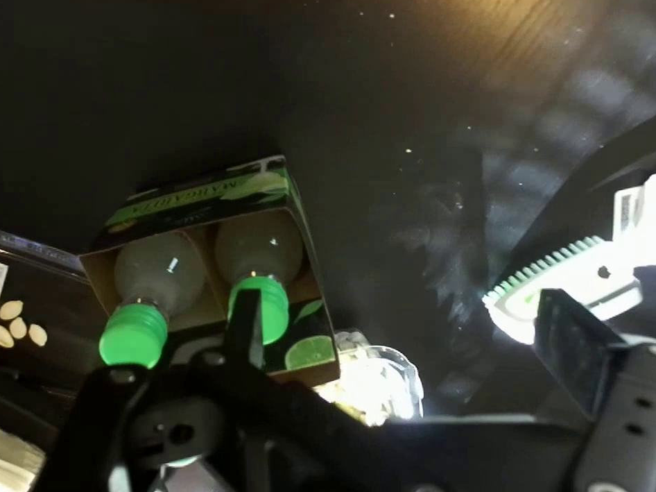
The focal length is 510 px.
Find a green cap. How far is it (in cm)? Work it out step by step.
Position in the image: (134, 336)
Opposite edges: (103, 332), (165, 337)
Size in pixels = √((165 − 103)² + (337 − 332)²) = 62 px
Real size ≈ 2.5 cm
Distance = focal length × real size / size in pixels = 510 × 2.5 / 62 = 20.6 cm
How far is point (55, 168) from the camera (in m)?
0.34
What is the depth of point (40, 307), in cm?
37.6
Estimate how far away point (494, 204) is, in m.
0.37
